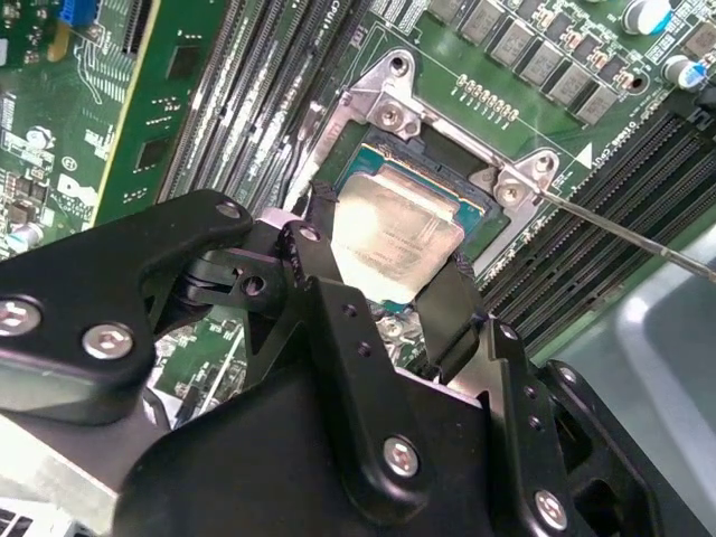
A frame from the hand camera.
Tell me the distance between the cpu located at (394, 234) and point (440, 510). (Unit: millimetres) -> 90 millimetres
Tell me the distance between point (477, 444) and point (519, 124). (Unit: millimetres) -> 98 millimetres
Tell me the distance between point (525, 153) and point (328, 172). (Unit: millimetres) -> 64 millimetres
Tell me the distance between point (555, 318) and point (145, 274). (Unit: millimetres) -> 153 millimetres
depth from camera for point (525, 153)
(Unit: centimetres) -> 14.1 centimetres
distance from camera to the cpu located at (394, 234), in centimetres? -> 14.3 centimetres
